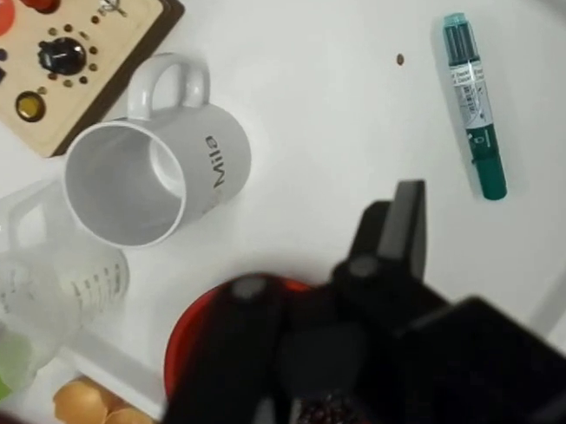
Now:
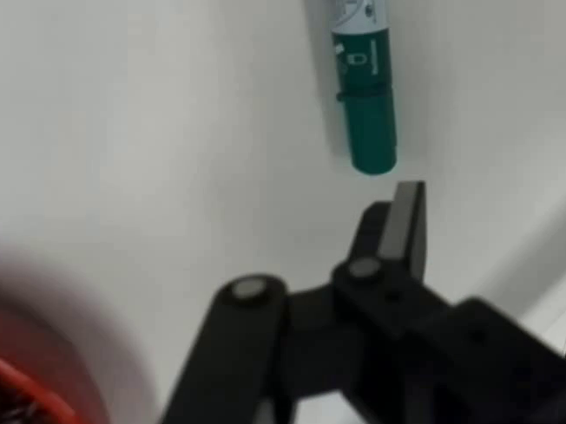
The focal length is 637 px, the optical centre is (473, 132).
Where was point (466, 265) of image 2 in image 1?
[555, 254]
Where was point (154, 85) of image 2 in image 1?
[382, 168]
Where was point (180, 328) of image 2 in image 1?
hidden
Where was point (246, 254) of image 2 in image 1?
[432, 256]
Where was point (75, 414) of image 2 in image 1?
hidden
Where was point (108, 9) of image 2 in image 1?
[361, 133]
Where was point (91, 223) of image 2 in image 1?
hidden
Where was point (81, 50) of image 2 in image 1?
[349, 154]
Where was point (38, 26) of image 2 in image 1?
[331, 145]
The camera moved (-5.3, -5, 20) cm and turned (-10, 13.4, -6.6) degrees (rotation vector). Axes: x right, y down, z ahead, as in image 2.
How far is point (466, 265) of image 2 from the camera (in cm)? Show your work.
Same point in image 1: (555, 254)
Lens distortion: small
Without the rotation = (555, 254) rotated by (10, -13.4, 6.6) degrees = (397, 141)
Disparity in y = 141 − 265 = -124 px
Pixels from centre = 141 − 132 = 9 px
Depth = (focal length × move down − pixels from centre × move ahead) / disparity = (637 × (-5) − 9 × 20) / (-124) = (-3185 − 180) / (-124) = -3365 / (-124) = 27.1 cm
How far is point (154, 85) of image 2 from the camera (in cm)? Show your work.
Same point in image 1: (382, 168)
Lens distortion: small
Without the rotation = (382, 168) rotated by (10, -13.4, 6.6) degrees = (223, 34)
Disparity in x = 223 − 154 = 69 px
Pixels from centre = 223 − 473 = -250 px
Depth = (focal length × move right − pixels from centre × move ahead) / disparity = (637 × (-5.3) − (-250) × 20) / 69 = (-3376.1 − (-5000)) / 69 = 1623.9 / 69 = 23.5 cm
